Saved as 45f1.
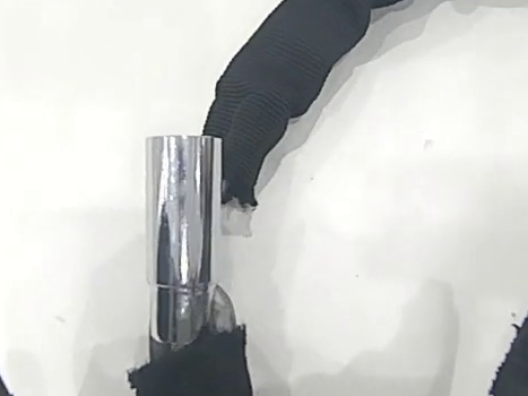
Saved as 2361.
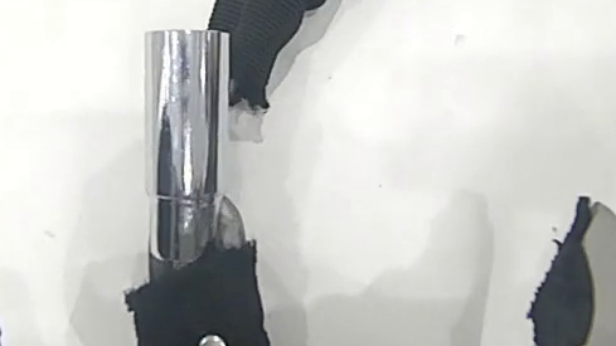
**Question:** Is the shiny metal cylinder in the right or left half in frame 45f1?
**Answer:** left

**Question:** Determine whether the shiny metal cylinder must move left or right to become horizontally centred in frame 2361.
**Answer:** right

